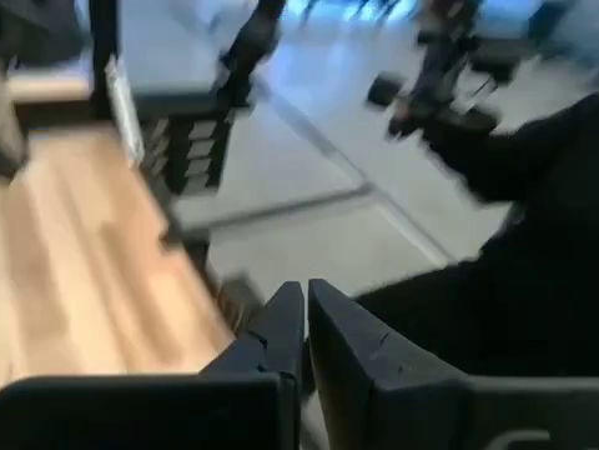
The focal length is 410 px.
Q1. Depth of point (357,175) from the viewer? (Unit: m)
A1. Roughly 2.42 m.

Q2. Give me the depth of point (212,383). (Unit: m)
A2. Looks like 0.04 m.

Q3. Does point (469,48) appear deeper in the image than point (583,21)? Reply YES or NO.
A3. NO

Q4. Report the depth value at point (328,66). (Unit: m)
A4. Approximately 3.66 m.

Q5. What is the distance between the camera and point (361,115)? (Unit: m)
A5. 3.08 m or so.

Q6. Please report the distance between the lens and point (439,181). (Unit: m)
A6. Maybe 2.63 m.

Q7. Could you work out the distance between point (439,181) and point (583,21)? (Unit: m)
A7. Around 2.84 m.

